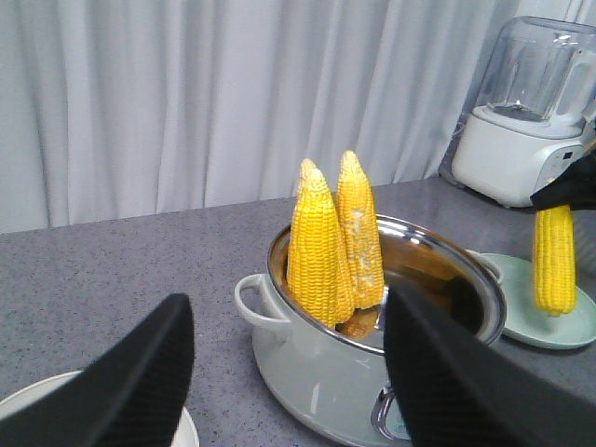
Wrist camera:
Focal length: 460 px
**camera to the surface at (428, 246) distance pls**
552 mm

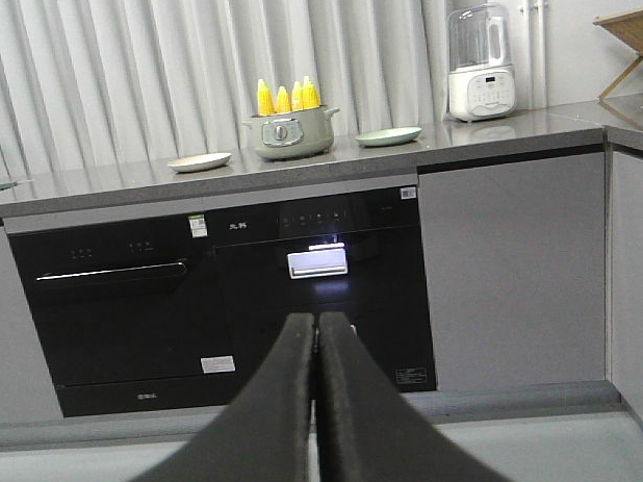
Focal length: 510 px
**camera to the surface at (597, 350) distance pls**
1481 mm

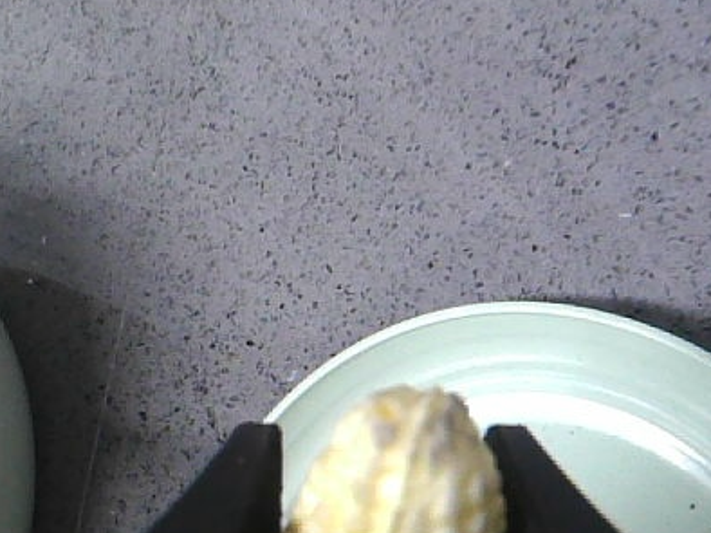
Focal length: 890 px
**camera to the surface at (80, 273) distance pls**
368 mm

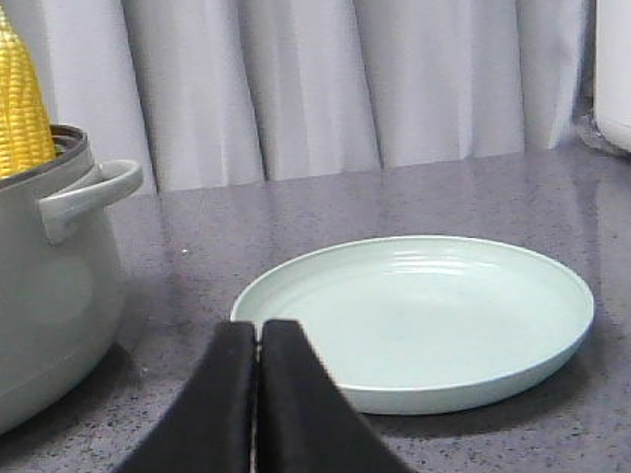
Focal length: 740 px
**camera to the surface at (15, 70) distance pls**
427 mm

